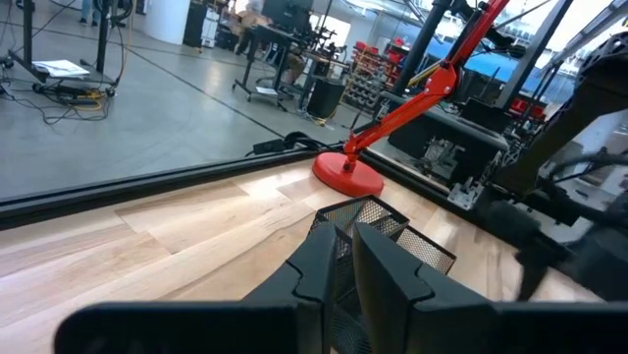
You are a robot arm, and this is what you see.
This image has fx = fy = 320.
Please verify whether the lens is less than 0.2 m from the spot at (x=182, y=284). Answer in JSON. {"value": false}
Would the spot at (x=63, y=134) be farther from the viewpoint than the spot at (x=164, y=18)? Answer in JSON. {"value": false}
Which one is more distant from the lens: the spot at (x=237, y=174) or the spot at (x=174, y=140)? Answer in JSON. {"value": "spot at (x=174, y=140)"}
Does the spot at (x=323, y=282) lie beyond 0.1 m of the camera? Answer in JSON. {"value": false}
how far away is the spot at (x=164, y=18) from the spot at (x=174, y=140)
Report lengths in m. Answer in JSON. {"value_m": 3.07}
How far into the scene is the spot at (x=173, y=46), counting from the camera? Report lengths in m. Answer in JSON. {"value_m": 4.93}
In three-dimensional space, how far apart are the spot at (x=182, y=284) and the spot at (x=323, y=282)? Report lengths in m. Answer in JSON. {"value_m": 0.25}
